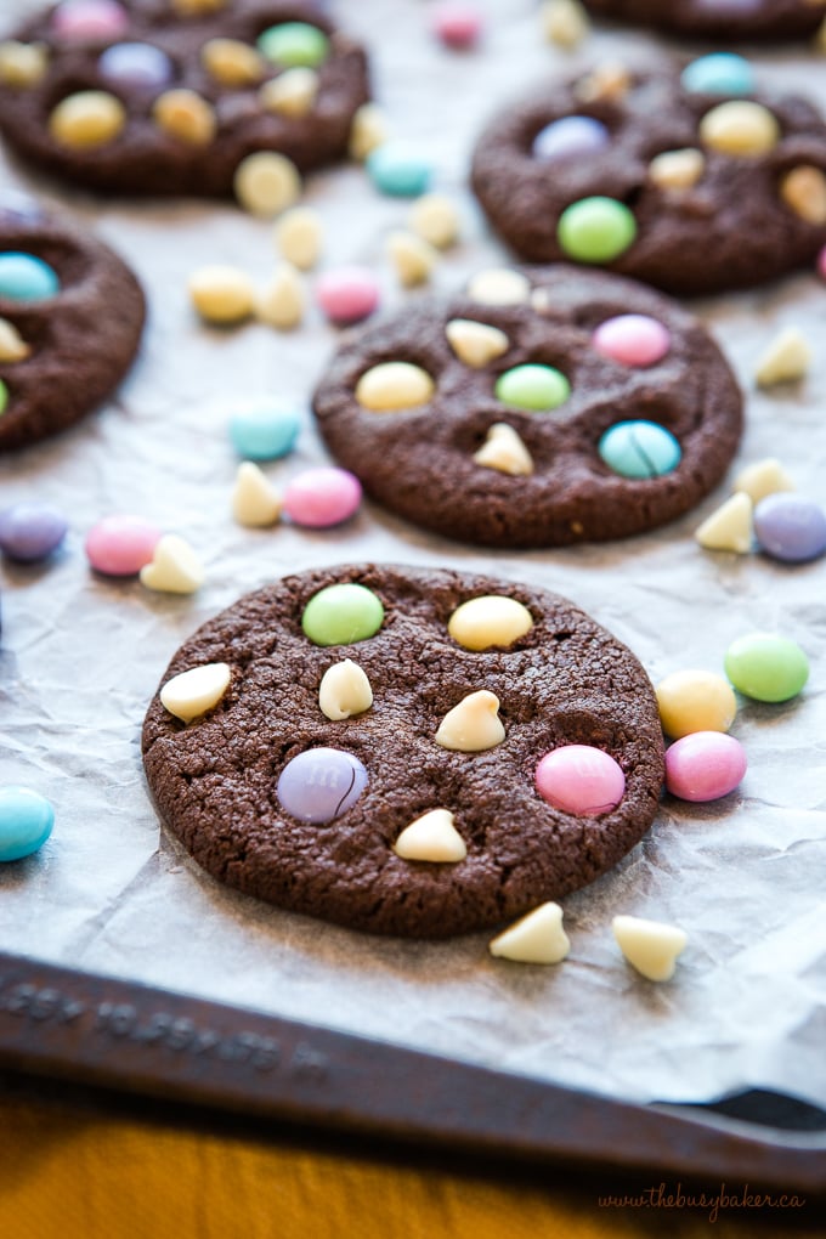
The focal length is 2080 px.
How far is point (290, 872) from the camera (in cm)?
29.6
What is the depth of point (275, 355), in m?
0.39
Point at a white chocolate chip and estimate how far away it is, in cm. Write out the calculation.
Pixel: (533, 938)
Edges: (491, 952), (563, 928)
Apparent size = √((563 - 491)² + (952 - 928)²) = 76 px
True size ≈ 1.0 cm
Distance = focal length × true size / apparent size = 2080 × 1.0 / 76 = 27.4 cm
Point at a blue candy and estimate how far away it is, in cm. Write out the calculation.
Pixel: (639, 450)
Edges: (599, 445), (682, 454)
Apparent size = √((682 - 599)² + (454 - 445)²) = 83 px
True size ≈ 1.4 cm
Distance = focal length × true size / apparent size = 2080 × 1.4 / 83 = 35.1 cm
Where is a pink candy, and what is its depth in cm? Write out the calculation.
Pixel: (580, 781)
Edges: (536, 769), (624, 791)
Apparent size = √((624 - 536)² + (791 - 769)²) = 91 px
True size ≈ 1.3 cm
Distance = focal length × true size / apparent size = 2080 × 1.3 / 91 = 29.7 cm
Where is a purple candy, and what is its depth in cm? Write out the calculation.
Pixel: (321, 785)
Edges: (278, 799), (365, 769)
Apparent size = √((365 - 278)² + (799 - 769)²) = 92 px
True size ≈ 1.3 cm
Distance = focal length × true size / apparent size = 2080 × 1.3 / 92 = 29.4 cm
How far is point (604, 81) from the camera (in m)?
0.43
